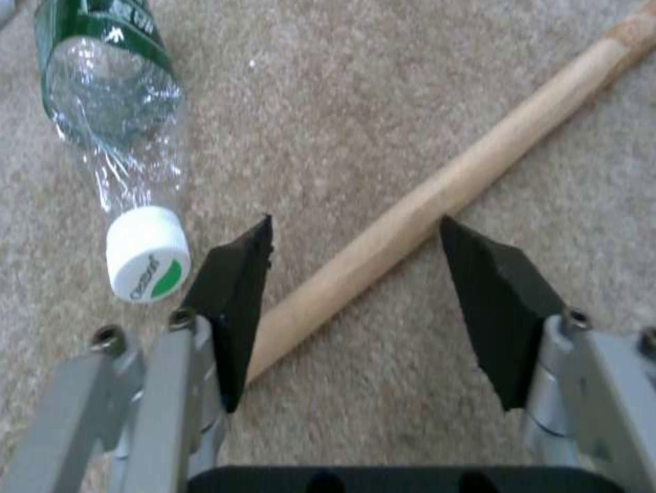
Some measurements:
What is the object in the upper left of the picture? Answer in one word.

Bottle

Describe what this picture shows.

A clear plastic bottle with a white cap and a wooden stick lie on a beige carpet, with the black-tipped fingers of a gripper open over the stick.

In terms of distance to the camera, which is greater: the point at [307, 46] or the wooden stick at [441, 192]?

point at [307, 46]

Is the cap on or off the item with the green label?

The white cap is on.

